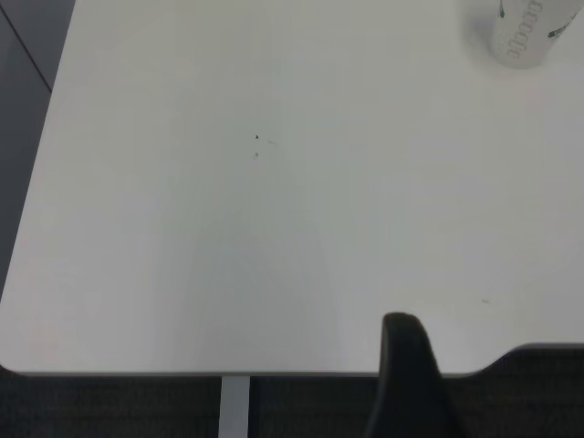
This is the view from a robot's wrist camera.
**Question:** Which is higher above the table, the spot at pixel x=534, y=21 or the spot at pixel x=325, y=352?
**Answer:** the spot at pixel x=534, y=21

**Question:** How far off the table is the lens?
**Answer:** 46.9 centimetres

